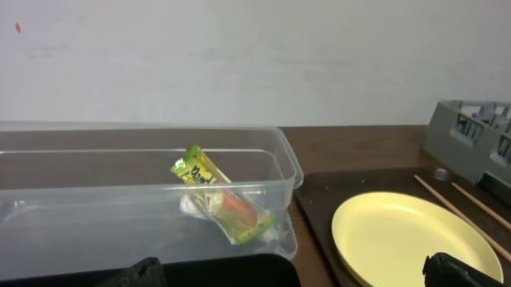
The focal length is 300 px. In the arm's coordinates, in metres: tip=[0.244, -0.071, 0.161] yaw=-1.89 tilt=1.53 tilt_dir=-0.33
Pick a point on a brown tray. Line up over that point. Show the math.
Brown tray: pixel (328, 188)
Spot straight below the gripper: below the image
Offset right in the image ~ 0.077 m
Offset up in the image ~ 0.310 m
Image right, in the arm's axes = (cos(yaw), sin(yaw)) = (cos(-1.89), sin(-1.89)) = (-0.314, -0.949)
Image up, in the arm's axes = (-sin(yaw), cos(yaw)) = (0.949, -0.314)
Move = offset right * image right + offset up * image up = 0.077 * (-0.314, -0.949) + 0.310 * (0.949, -0.314) = (0.270, -0.170) m
Target = tip + move = (0.244, -0.071) + (0.270, -0.170) = (0.514, -0.241) m
Distance to move = sqrt(0.270**2 + (-0.170)**2) = 0.319 m
Already lined up (within 0.02 m)? 0.319 >= 0.02, so no
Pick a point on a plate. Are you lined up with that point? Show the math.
Plate: pixel (394, 228)
Spot straight below the gripper: below the image
Offset right in the image ~ 0.152 m
Offset up in the image ~ 0.226 m
Image right, in the arm's axes = (cos(yaw), sin(yaw)) = (cos(-1.89), sin(-1.89)) = (-0.314, -0.949)
Image up, in the arm's axes = (-sin(yaw), cos(yaw)) = (0.949, -0.314)
Move = offset right * image right + offset up * image up = 0.152 * (-0.314, -0.949) + 0.226 * (0.949, -0.314) = (0.167, -0.215) m
Target = tip + move = (0.244, -0.071) + (0.167, -0.215) = (0.411, -0.286) m
Distance to move = sqrt(0.167**2 + (-0.215)**2) = 0.272 m
Lined up (within 0.02 m)? 0.272 >= 0.02, so no
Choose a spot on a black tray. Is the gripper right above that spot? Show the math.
Black tray: pixel (227, 276)
Spot straight below the gripper: below the image
Offset right in the image ~ -0.038 m
Offset up in the image ~ 0.118 m
Image right, in the arm's axes = (cos(yaw), sin(yaw)) = (cos(-1.89), sin(-1.89)) = (-0.314, -0.949)
Image up, in the arm's axes = (-sin(yaw), cos(yaw)) = (0.949, -0.314)
Move = offset right * image right + offset up * image up = -0.038 * (-0.314, -0.949) + 0.118 * (0.949, -0.314) = (0.124, -0.001) m
Target = tip + move = (0.244, -0.071) + (0.124, -0.001) = (0.368, -0.072) m
Distance to move = sqrt(0.124**2 + (-0.001)**2) = 0.124 m
Lined up (within 0.02 m)? 0.124 >= 0.02, so no
